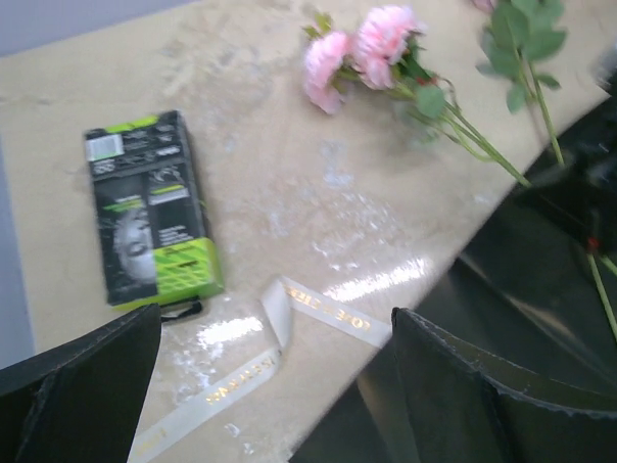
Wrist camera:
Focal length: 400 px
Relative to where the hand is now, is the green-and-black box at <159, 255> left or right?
Left
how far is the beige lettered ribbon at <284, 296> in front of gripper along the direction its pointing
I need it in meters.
0.142 m
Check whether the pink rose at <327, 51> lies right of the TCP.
Yes
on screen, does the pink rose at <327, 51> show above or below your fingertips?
Above
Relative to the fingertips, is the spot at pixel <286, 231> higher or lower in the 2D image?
Higher
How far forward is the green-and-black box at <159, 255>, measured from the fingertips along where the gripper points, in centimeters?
15.7 cm
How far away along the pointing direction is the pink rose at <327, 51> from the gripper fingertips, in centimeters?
34.8 cm
